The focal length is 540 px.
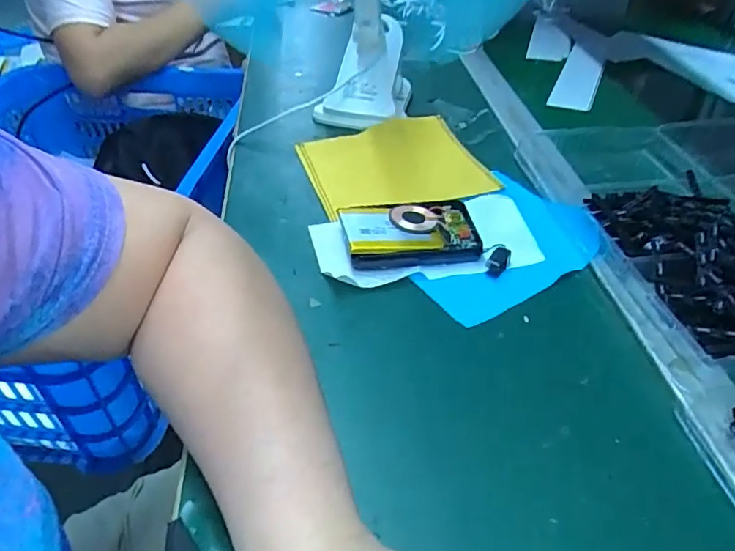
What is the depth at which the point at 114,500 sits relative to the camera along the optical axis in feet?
1.48

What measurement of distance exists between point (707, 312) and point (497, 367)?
15.1cm

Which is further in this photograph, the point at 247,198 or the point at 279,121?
the point at 279,121

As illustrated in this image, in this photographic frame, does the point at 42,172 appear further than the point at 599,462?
No

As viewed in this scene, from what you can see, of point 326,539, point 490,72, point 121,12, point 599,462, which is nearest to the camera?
point 326,539

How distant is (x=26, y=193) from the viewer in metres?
0.23

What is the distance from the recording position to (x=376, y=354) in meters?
0.37

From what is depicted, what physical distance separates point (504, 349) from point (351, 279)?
0.408ft

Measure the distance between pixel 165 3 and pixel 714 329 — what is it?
93.8cm

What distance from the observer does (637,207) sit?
0.45 meters

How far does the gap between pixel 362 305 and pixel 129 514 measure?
25.6 centimetres

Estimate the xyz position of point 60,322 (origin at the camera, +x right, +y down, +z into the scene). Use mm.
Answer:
(-145, 22, 257)

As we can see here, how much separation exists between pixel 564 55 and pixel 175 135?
24.34 inches

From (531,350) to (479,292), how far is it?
6.6 centimetres

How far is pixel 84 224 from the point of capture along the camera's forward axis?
25.7 cm

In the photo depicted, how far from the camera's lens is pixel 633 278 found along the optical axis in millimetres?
407

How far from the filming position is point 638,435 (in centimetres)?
32.4

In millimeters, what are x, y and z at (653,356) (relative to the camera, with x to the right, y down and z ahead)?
(191, 54, 364)

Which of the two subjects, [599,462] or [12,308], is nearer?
[12,308]

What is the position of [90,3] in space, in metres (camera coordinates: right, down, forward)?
(-0.391, -0.384, 0.767)

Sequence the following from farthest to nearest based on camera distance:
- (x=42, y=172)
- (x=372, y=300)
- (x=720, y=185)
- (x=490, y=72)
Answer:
(x=490, y=72) > (x=720, y=185) > (x=372, y=300) > (x=42, y=172)

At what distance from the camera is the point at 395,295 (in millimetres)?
406

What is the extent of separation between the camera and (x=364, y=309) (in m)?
0.40
